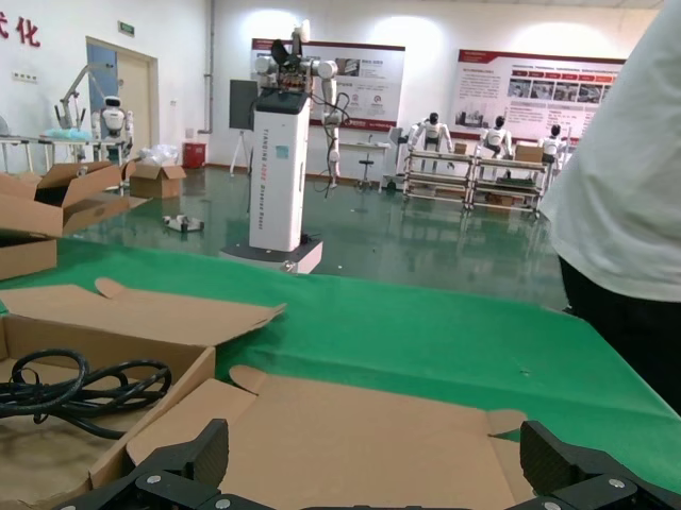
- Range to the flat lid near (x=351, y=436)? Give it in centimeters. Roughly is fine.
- In camera coordinates, the flat lid near (x=351, y=436) has a depth of 39 cm.
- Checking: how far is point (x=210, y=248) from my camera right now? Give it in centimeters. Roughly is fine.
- From where the picture was taken, point (x=210, y=248) is about 364 cm away.
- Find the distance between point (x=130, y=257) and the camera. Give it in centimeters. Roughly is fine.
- The distance between the lens and point (x=130, y=257) is 82 cm.
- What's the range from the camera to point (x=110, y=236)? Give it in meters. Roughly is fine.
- Point (x=110, y=236) has a depth from the camera of 3.67 m.
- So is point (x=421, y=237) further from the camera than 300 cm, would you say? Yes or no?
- yes
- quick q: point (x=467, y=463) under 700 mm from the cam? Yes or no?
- yes
